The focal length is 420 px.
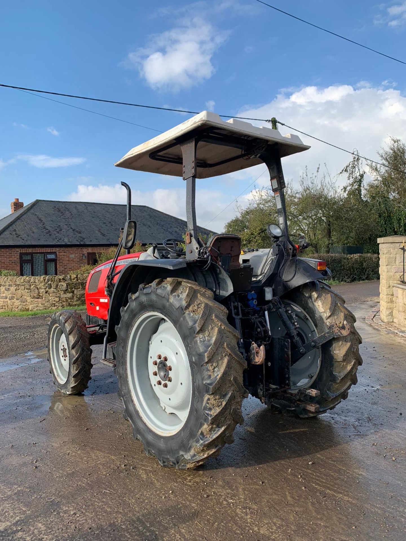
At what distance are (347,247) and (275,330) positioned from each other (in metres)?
23.0

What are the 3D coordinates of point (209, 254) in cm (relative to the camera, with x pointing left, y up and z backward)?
(-5, 12, -328)

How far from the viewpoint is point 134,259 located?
4953 mm

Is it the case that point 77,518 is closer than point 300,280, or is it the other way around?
point 77,518

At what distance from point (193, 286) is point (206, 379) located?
678 mm

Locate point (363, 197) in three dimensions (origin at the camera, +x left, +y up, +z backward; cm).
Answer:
(-1147, 519, -3025)

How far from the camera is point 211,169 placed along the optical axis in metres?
4.91

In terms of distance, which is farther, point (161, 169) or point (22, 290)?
point (22, 290)

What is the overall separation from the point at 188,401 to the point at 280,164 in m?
2.40

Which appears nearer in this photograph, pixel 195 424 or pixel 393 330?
pixel 195 424

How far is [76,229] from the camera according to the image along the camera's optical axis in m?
25.8

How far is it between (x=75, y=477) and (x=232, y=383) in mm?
1450

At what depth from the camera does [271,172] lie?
13.8 feet

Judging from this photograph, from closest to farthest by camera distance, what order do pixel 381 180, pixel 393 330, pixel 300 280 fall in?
pixel 300 280, pixel 393 330, pixel 381 180

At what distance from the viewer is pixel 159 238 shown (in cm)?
2675

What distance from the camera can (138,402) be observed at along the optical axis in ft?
11.5

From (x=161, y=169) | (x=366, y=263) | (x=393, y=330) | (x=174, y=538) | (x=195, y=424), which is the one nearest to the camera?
(x=174, y=538)

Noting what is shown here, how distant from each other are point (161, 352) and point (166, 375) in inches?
7.4

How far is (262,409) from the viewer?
448cm

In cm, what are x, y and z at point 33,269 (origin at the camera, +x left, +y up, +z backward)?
(940, 4, -2344)

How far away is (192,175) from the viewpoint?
3482 mm

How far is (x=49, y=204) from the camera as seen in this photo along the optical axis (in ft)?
90.6

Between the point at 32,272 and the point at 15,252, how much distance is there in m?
1.48
